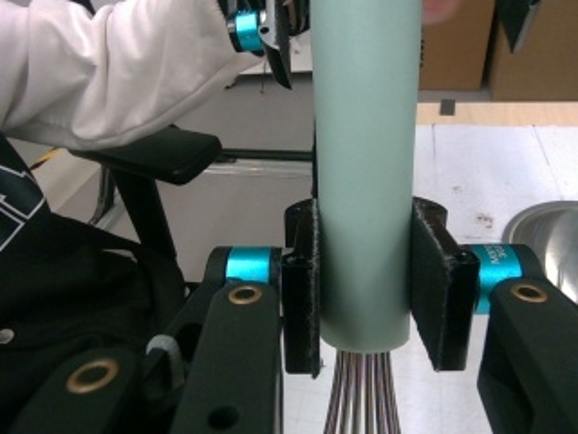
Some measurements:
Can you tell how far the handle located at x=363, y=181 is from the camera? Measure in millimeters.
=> About 87 millimeters
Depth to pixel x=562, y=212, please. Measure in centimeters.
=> About 35.4 centimeters
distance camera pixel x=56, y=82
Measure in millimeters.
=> About 384 millimeters
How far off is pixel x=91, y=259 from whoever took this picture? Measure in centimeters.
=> About 47.9 centimeters
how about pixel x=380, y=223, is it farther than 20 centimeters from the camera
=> No
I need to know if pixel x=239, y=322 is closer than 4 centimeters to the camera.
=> No
